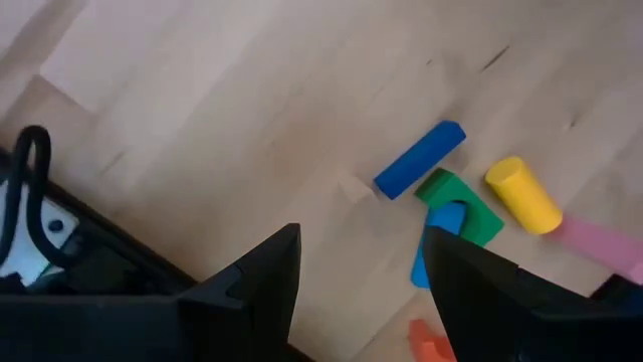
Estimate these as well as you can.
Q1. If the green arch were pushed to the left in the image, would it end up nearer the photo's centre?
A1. yes

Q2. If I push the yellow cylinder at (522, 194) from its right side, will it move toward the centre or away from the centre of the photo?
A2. toward the centre

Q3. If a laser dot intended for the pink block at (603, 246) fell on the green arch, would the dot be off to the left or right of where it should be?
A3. left

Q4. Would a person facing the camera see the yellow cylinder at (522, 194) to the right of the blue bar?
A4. no

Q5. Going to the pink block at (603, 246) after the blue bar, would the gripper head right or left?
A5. right

